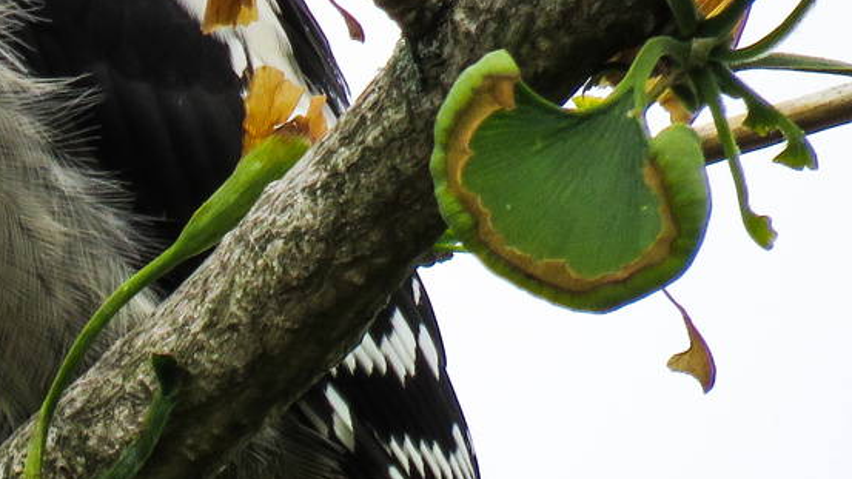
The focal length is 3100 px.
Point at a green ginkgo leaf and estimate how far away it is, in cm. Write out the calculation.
Position in the image: (567, 190)
Opposite edges: (435, 123), (694, 254)
Size in the image = √((694 - 435)² + (254 - 123)²) = 290 px
Real size ≈ 3.0 cm
Distance = focal length · real size / size in the image = 3100 · 3.0 / 290 = 32.1 cm
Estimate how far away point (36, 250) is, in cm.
49.7
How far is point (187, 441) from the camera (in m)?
0.388
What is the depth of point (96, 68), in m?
0.509
